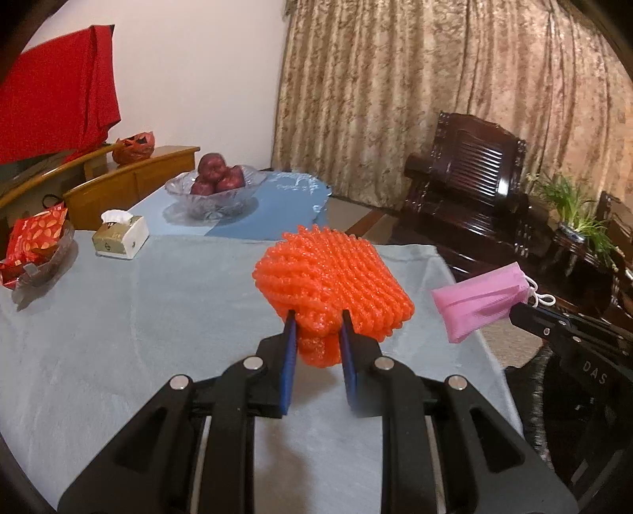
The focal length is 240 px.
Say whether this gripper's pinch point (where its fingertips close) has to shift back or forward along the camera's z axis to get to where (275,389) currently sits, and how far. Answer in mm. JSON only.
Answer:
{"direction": "back", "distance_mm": 64}

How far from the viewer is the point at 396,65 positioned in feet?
4.74

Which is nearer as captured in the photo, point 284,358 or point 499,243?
point 284,358

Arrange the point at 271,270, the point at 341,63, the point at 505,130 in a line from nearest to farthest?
the point at 271,270, the point at 505,130, the point at 341,63

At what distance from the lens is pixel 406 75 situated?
1461mm

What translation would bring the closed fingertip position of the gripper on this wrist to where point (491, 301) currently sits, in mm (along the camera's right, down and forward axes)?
(123, -5, 9)

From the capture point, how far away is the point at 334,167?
213.5cm

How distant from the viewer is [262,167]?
2.31 meters

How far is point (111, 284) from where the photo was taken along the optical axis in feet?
1.02

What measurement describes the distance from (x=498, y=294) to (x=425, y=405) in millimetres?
126

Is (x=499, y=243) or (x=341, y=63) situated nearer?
(x=499, y=243)

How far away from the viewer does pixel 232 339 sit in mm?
274

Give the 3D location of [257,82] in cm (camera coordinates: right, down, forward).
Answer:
(-56.0, -162.1, 173.8)

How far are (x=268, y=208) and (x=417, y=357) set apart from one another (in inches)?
19.92

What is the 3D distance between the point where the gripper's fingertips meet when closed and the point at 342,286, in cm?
2.6

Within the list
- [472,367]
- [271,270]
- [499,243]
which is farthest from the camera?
[499,243]

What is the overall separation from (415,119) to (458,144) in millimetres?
430

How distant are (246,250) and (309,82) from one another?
2.17 m

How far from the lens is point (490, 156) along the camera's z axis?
4.221ft

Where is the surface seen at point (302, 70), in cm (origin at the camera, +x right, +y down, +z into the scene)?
(-15.5, -181.1, 181.3)

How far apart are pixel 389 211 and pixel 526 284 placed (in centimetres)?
202.7

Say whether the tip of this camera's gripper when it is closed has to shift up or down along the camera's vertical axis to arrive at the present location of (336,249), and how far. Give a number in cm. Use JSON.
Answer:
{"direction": "up", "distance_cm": 4.1}

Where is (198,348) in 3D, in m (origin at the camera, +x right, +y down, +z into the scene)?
(-0.145, 0.107, 0.254)

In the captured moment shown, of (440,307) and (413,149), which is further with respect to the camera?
(413,149)

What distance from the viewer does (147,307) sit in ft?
0.96

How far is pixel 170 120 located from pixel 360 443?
1.86 m

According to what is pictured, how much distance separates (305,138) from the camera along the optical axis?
2.13 metres
